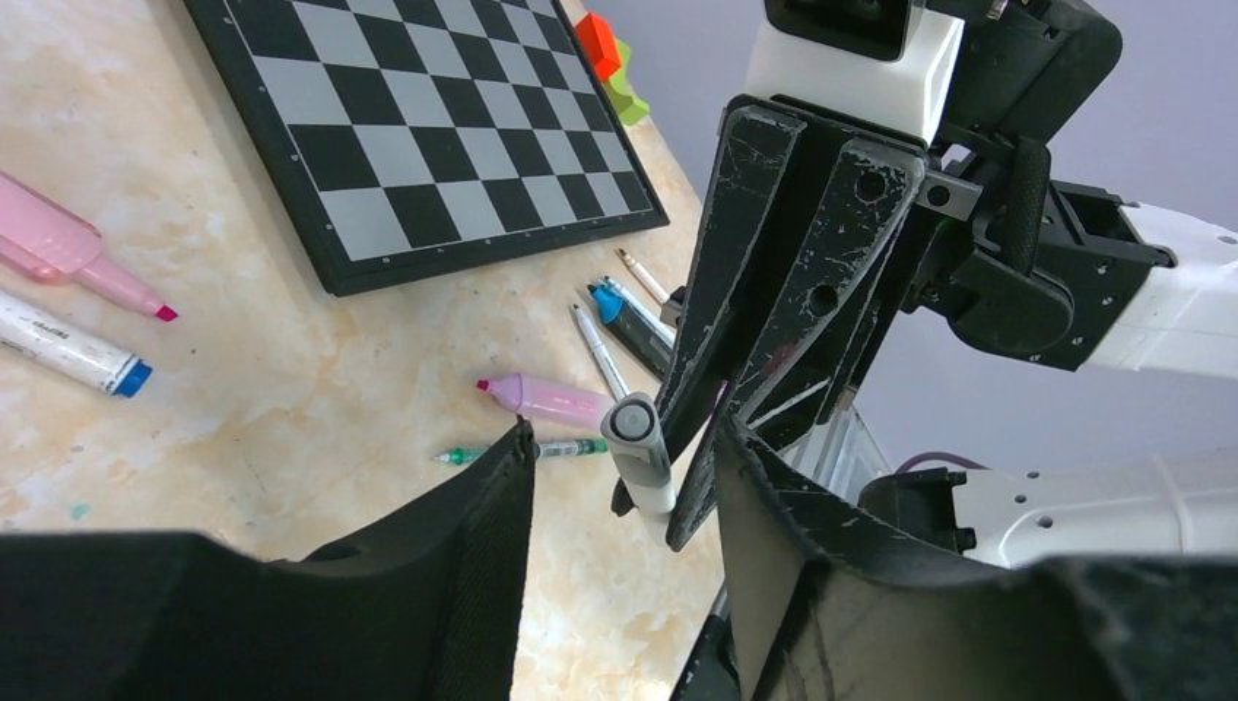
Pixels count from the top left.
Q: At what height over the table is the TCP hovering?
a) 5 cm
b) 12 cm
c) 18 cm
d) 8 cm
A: c
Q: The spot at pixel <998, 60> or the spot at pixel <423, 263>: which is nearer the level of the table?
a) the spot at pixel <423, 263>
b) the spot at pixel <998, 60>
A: a
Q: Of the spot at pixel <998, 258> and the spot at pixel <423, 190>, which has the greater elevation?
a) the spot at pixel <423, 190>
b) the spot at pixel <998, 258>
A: b
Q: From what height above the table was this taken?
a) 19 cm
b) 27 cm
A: b
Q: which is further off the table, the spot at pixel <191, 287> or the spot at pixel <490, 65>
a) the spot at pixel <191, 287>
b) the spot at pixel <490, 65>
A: b
